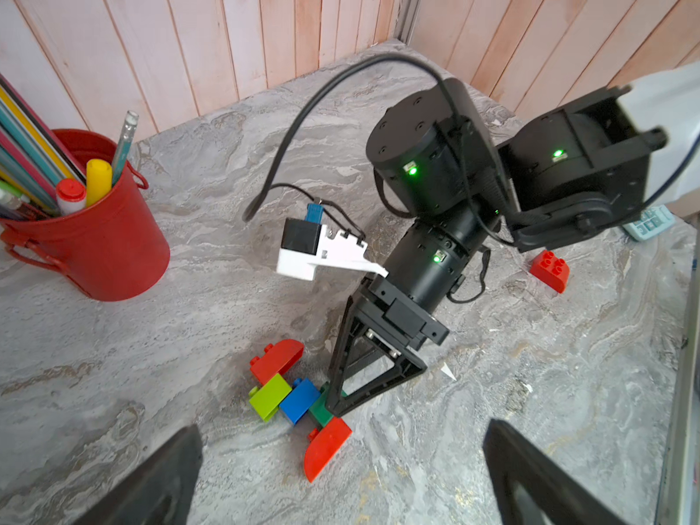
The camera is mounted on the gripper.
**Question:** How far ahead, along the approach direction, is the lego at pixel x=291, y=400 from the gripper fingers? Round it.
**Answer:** 11 centimeters.

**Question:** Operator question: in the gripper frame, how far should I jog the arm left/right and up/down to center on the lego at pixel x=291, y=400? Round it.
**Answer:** It's 4 centimeters left and 12 centimeters down.

